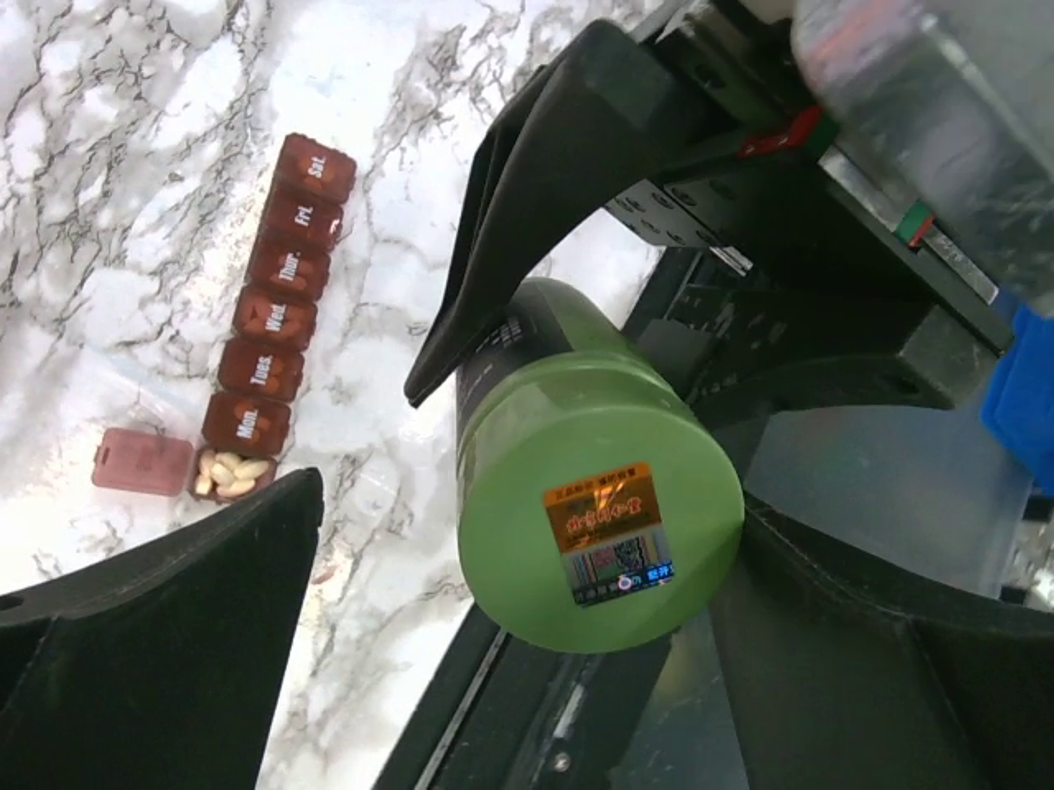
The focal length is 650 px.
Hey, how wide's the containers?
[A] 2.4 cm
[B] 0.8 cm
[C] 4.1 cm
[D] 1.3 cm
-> [A] 2.4 cm
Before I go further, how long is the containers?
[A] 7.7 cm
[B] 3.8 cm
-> [B] 3.8 cm
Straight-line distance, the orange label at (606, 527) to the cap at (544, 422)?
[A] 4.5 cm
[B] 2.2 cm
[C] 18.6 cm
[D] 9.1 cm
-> [B] 2.2 cm
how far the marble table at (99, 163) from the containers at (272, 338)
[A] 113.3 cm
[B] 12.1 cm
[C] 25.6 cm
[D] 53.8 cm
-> [B] 12.1 cm
